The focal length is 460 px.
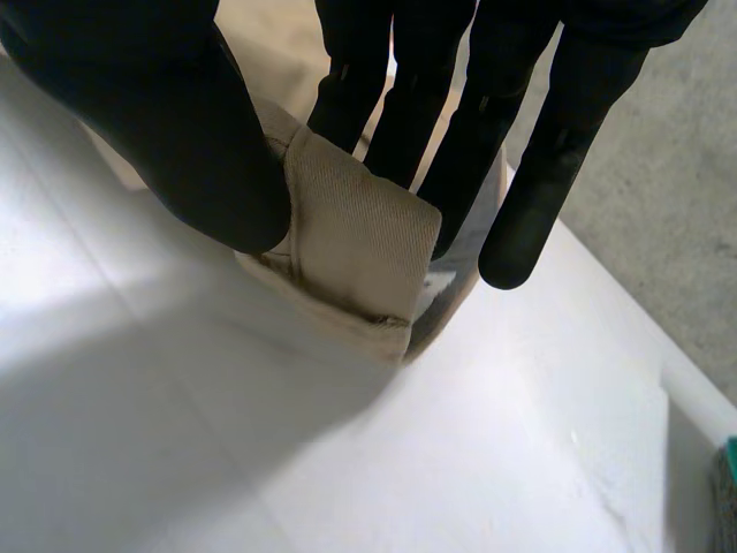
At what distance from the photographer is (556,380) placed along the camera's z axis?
0.984 ft

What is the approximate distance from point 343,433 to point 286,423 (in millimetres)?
24

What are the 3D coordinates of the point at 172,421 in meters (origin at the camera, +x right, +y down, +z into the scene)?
(-0.059, 0.045, 0.138)

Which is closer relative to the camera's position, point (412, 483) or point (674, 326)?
point (412, 483)

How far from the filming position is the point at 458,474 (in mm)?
195

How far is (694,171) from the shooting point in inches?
19.45

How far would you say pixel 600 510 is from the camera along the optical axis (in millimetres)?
242

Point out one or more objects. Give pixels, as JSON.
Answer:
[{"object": "waistband", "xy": [351, 242]}]

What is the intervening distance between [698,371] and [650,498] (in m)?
0.333

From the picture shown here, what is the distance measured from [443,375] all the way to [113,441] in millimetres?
153

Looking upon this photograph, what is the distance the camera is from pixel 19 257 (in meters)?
0.139

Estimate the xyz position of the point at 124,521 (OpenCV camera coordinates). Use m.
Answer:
(-0.063, 0.065, 0.118)

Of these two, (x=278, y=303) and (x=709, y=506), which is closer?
(x=278, y=303)

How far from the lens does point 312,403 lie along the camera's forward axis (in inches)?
6.77

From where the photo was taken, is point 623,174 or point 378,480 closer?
point 378,480

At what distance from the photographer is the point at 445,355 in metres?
0.242

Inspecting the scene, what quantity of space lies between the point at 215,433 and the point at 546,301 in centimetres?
30.7

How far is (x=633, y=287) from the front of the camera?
556mm
